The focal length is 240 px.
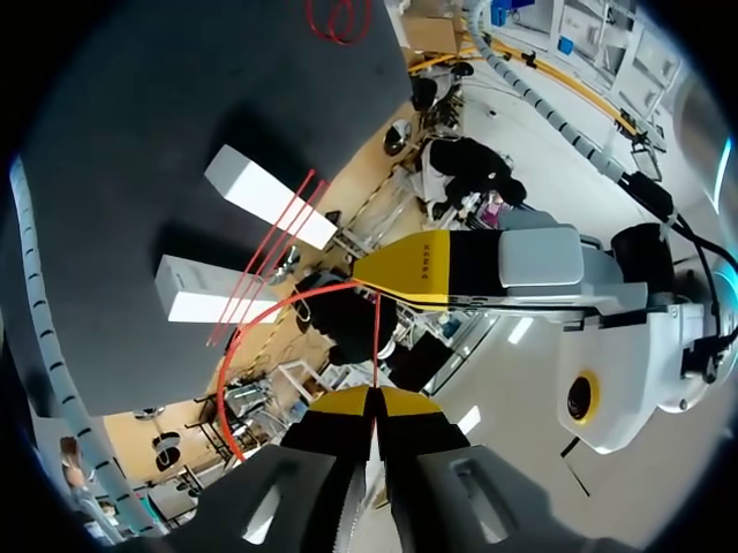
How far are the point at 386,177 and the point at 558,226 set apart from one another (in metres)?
2.329

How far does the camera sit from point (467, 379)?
4546 millimetres

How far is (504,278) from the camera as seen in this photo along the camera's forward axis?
7.4cm

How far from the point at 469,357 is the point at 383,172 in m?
4.936

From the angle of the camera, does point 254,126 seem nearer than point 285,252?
Yes

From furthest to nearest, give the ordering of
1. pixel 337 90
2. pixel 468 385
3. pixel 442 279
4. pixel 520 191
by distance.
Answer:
pixel 468 385 → pixel 520 191 → pixel 337 90 → pixel 442 279

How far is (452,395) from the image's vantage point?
4525 millimetres

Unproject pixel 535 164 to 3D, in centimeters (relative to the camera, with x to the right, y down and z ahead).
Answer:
(191.9, -141.0, 219.4)

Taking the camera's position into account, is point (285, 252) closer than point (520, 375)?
Yes

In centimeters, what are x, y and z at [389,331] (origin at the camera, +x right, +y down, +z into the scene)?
(9.0, 32.0, 155.8)

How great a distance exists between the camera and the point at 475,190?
62.92 inches

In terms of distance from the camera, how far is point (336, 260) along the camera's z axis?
246.4 centimetres

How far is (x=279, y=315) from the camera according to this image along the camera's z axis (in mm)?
2273

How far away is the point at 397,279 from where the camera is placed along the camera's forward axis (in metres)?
0.098

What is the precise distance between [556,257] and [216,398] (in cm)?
295.1

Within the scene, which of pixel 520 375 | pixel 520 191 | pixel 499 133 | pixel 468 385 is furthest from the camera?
pixel 468 385

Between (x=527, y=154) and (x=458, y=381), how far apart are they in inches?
180.20

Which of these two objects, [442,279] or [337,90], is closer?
[442,279]

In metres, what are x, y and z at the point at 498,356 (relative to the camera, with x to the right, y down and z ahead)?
(2.322, 1.405, 4.008)

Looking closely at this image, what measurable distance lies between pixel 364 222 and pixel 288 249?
36.14 inches

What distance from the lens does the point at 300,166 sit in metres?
0.452

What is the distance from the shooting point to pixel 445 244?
89 millimetres

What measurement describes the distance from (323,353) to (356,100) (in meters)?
4.123
